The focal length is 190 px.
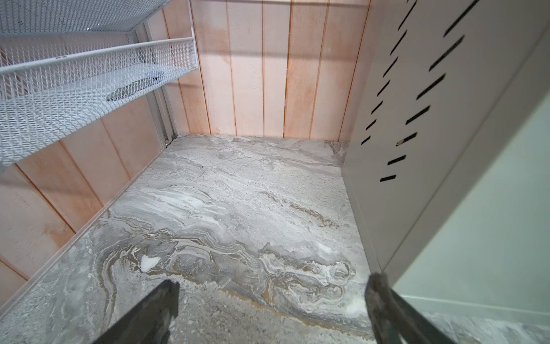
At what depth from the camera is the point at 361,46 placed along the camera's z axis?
0.374m

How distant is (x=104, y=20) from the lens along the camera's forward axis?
10.42 inches

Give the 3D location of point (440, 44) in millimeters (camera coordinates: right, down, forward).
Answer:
(119, -86, 134)

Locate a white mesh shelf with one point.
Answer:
(74, 89)

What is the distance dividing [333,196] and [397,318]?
0.234 metres

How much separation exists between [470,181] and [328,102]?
364mm

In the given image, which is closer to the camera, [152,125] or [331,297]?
[331,297]

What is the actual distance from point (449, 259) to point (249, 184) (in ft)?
0.811

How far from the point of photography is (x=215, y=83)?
0.426m

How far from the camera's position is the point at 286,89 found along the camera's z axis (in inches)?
16.58

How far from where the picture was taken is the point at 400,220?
162 mm

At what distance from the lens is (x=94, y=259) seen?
21.7 cm

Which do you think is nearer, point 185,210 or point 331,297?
point 331,297

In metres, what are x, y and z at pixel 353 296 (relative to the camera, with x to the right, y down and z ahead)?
(0.083, 0.110, 0.190)

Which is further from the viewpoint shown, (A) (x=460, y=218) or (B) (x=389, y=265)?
(B) (x=389, y=265)

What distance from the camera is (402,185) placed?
16.3cm

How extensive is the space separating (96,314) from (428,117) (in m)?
0.316

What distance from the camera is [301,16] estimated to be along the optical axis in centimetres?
35.6
